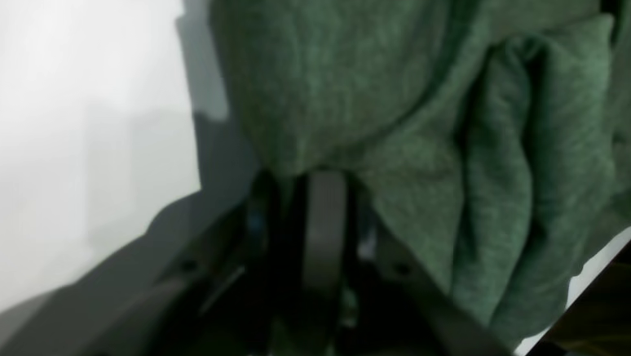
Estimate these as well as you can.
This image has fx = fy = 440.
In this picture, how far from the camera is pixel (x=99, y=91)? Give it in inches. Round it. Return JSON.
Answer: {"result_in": 4}
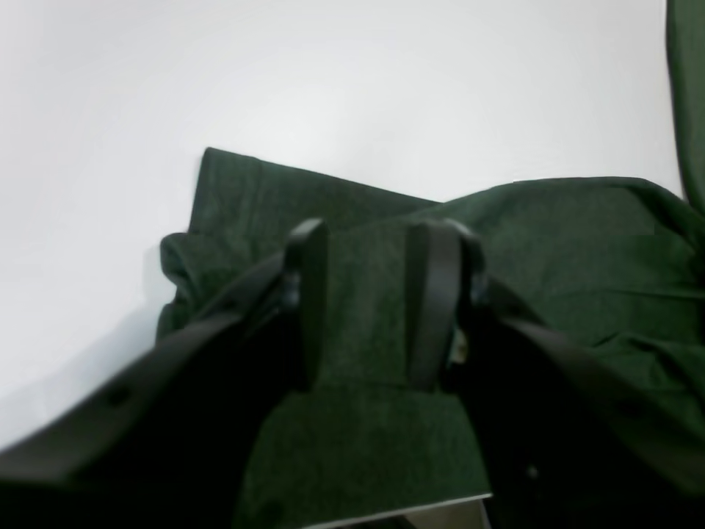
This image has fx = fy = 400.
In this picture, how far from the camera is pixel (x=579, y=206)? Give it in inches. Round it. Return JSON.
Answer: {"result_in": 10}
